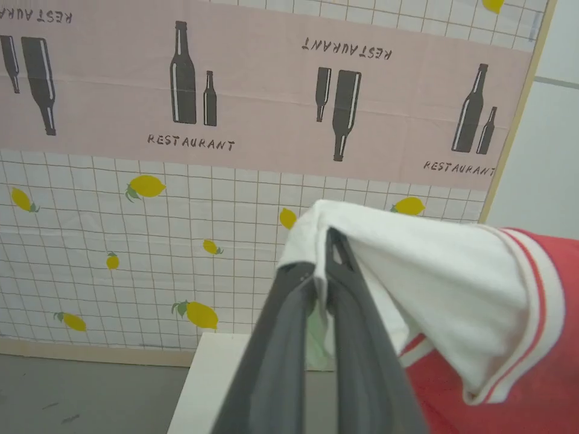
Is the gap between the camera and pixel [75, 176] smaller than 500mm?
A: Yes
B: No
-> B
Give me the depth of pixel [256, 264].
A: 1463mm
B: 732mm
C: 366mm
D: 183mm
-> B
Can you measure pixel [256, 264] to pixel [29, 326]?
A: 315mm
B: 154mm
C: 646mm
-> C
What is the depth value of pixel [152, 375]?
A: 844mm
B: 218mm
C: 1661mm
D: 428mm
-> A
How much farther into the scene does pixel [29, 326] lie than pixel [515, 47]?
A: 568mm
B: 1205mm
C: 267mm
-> C
